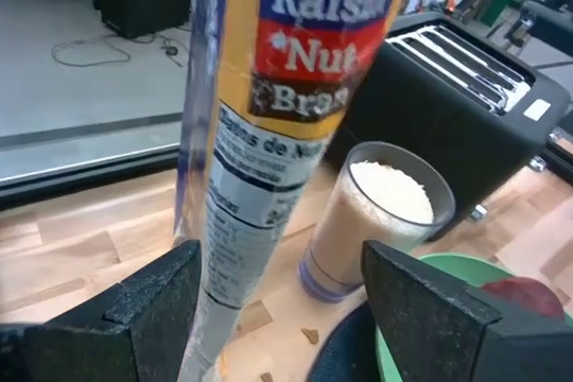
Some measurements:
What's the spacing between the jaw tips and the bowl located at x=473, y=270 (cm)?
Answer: 35.1
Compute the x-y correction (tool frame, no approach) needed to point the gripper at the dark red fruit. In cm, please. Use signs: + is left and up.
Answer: [-24.1, -13.7]
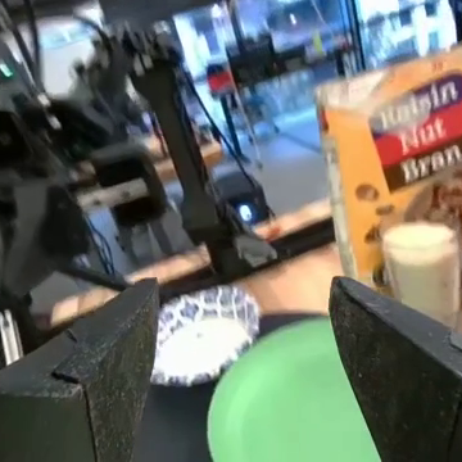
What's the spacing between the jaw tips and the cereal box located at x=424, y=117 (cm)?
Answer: 43.5
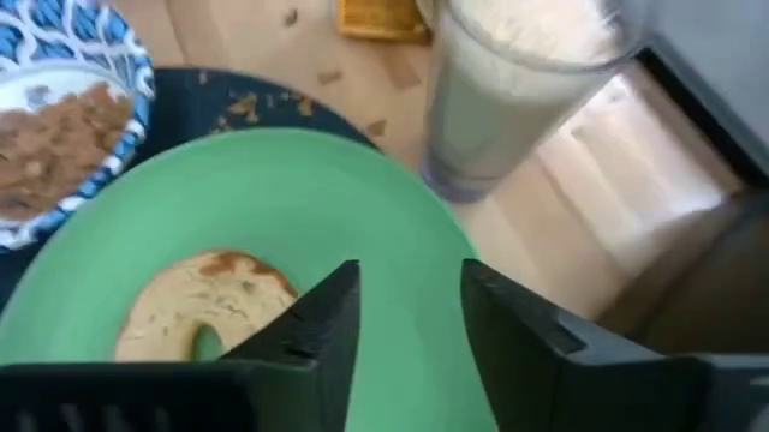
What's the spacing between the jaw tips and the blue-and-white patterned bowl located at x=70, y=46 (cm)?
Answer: 32.0
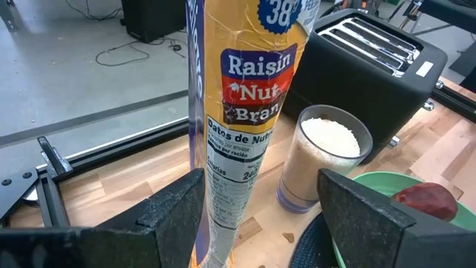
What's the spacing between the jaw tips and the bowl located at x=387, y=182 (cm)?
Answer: 36.3
